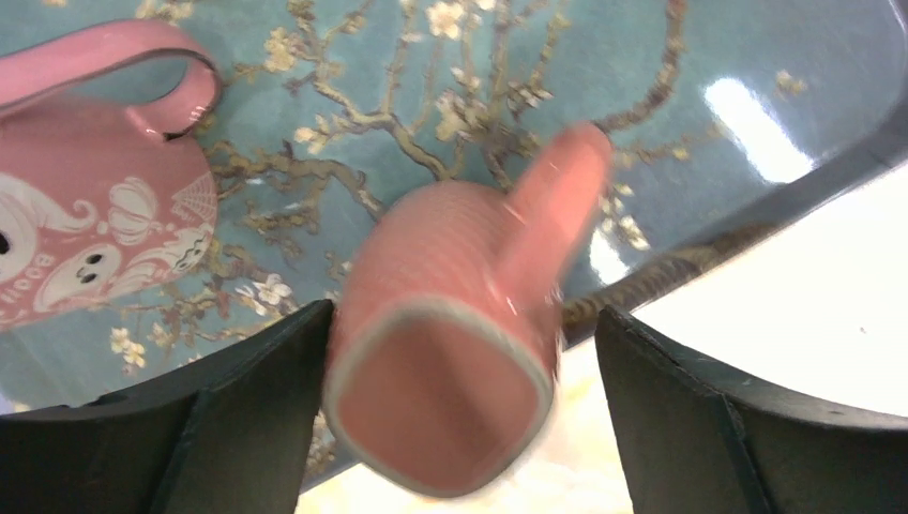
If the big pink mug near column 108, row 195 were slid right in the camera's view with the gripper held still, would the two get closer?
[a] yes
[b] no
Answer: a
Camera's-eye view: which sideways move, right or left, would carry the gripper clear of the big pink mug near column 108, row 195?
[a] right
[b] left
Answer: a
